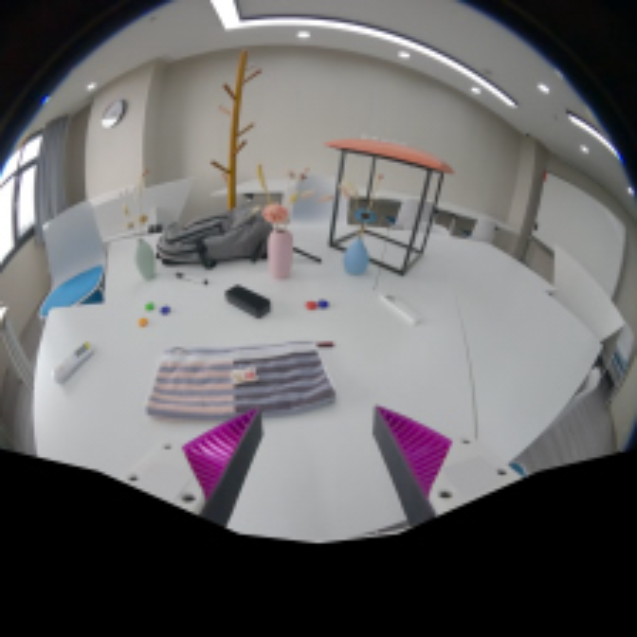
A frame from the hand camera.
<question>What's the range from the camera to the wooden coat stand seen at (237, 129)?</question>
<answer>Around 38.3 inches.</answer>
<question>how much farther is pixel (314, 163) compared to the black block seen at (251, 302)</question>
<answer>My estimate is 71.3 inches.</answer>
<question>which is deeper the white table seen at (427, 342) or the striped towel seen at (240, 379)</question>
<answer>The white table is further away.</answer>
<question>Work out whether pixel (300, 146) or pixel (334, 473) is the more distant one.</question>
<answer>The farther one is pixel (300, 146).</answer>
<question>What is the true 3D distance from the black block seen at (251, 302) to the white table seen at (427, 342)?</question>
<answer>About 18.4 inches.</answer>
<question>distance from camera to pixel (302, 245)?</question>
<answer>Maybe 40.2 inches.</answer>
